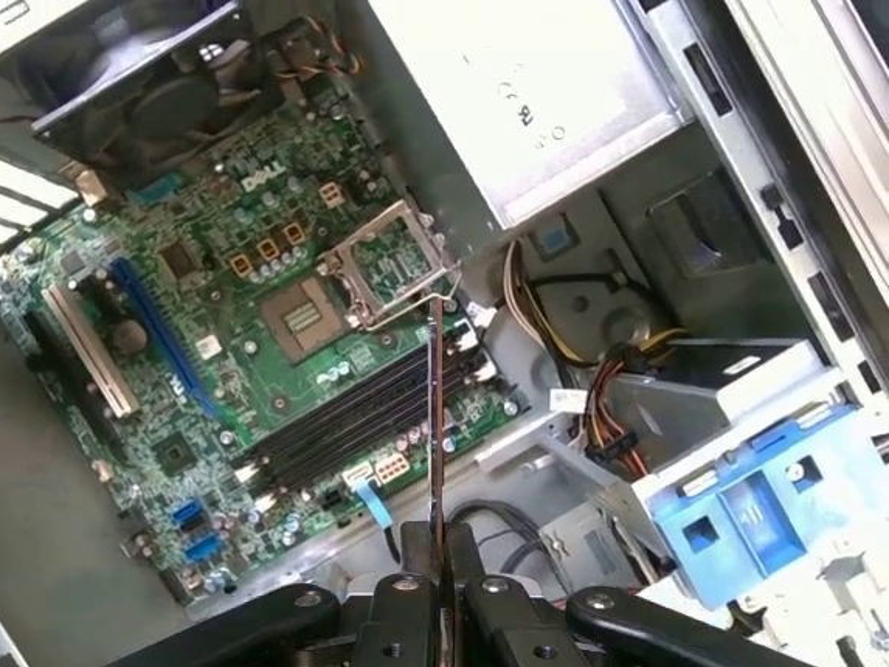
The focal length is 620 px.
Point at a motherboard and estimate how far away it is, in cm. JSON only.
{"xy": [222, 326], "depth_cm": 37.0}
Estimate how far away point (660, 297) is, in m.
0.372
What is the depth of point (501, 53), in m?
0.221
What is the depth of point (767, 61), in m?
0.204
